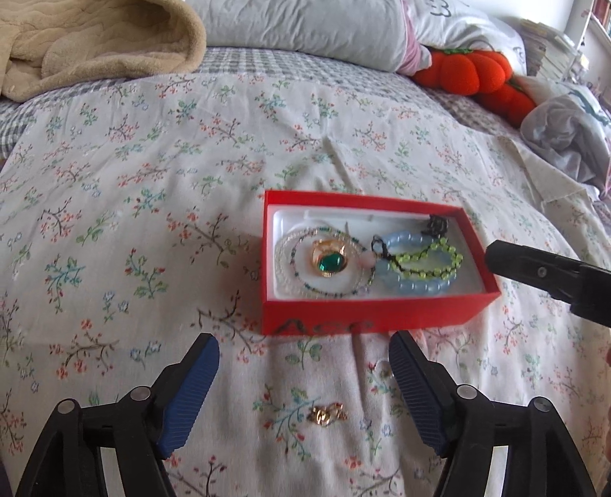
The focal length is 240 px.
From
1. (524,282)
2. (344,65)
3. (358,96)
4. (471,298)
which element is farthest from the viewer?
(344,65)

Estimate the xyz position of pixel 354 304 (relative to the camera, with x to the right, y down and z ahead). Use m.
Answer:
(0.029, 0.027, 0.162)

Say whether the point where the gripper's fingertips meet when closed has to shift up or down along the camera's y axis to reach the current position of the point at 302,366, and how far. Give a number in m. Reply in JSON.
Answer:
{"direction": "down", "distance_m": 0.041}

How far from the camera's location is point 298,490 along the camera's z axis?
132 mm

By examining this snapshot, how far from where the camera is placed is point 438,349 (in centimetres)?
20.3

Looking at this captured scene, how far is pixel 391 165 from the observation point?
0.369 meters

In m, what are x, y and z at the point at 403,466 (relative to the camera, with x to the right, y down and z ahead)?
(0.068, 0.147, 0.149)

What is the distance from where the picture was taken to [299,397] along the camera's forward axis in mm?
173

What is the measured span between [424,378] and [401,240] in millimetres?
153

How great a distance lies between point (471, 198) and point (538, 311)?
0.184 meters

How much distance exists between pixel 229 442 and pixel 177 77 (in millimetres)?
461

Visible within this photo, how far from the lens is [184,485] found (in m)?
0.119

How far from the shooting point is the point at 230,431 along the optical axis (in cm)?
15.0

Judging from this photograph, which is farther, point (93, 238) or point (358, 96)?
point (358, 96)

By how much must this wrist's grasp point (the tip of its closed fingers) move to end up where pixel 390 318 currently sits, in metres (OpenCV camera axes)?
(0.059, 0.008, 0.056)

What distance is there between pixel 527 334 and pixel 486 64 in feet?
2.535

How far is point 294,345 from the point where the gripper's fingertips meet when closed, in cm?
7.2

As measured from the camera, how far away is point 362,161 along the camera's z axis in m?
0.356

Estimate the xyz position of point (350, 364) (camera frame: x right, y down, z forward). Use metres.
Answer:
(0.033, 0.078, 0.195)

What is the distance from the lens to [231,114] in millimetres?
362

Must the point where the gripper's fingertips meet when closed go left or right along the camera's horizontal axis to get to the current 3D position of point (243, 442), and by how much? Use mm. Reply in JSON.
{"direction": "left", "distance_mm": 40}

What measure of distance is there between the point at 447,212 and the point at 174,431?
0.254 metres

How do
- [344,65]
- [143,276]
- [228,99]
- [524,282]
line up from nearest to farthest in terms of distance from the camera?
[524,282]
[143,276]
[228,99]
[344,65]

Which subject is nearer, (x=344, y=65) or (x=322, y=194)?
(x=322, y=194)

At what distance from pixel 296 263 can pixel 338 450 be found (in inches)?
5.27

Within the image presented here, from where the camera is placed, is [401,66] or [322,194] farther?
[401,66]

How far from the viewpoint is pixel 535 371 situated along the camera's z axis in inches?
7.91
